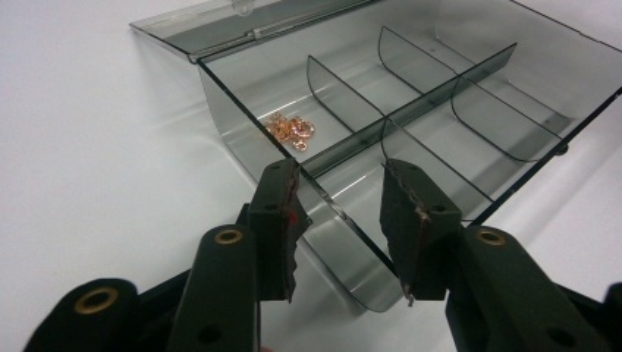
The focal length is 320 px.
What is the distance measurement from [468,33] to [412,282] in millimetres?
205

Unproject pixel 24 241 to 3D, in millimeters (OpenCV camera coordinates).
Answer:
(-119, 27, 131)

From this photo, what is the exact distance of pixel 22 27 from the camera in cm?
22.0

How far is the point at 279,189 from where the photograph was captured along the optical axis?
0.259 feet

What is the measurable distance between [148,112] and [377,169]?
13.1cm

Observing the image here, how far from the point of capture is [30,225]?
0.135 metres

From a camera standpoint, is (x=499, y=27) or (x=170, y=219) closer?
(x=170, y=219)

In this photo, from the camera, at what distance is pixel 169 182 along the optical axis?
0.152m

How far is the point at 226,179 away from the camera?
155 millimetres

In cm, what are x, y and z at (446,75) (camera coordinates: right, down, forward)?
(7.9, -5.9, 18.5)

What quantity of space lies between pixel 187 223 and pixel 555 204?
17.8 cm

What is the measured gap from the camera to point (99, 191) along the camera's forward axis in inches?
5.78

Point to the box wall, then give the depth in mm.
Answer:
[236, 119], 128 mm

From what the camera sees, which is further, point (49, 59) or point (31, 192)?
point (49, 59)

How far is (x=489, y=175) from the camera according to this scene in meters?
0.164

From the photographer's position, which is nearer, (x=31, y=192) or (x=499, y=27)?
(x=31, y=192)

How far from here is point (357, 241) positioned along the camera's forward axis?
0.301 ft

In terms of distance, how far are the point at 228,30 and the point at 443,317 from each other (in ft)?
0.744
